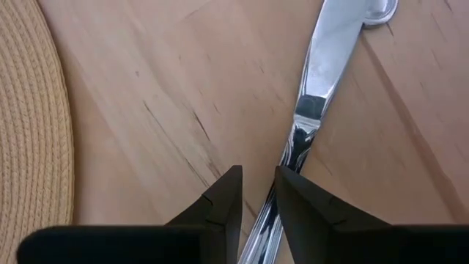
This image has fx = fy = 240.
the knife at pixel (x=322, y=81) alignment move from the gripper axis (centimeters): 3.0 to the right, then 4.0 up
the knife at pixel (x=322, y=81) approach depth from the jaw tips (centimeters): 1.5
